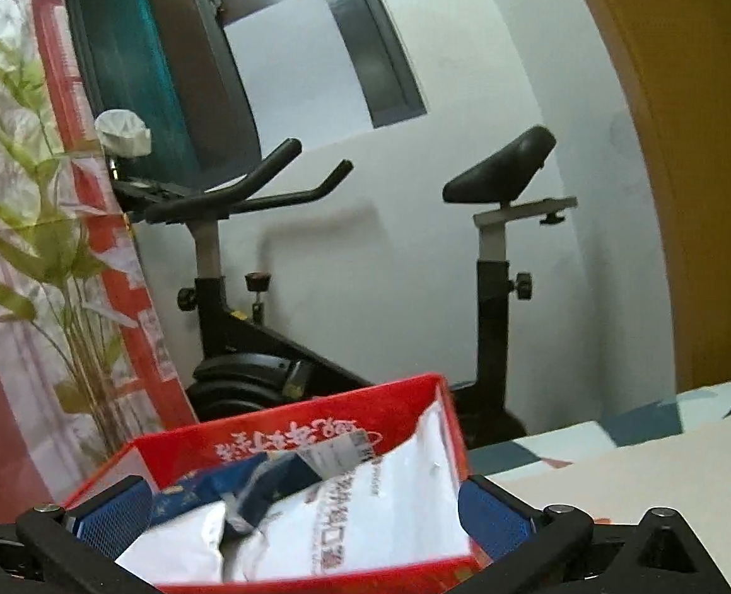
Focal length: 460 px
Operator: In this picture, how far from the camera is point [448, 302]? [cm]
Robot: It's about 116.9 cm away.
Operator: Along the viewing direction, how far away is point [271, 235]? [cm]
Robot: Depth: 123.1 cm.
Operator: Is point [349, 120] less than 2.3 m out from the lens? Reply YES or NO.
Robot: YES
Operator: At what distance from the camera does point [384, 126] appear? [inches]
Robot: 49.0 in or so.
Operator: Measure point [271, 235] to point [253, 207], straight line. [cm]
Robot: roughly 11.2 cm
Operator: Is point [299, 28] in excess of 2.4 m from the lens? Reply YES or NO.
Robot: NO
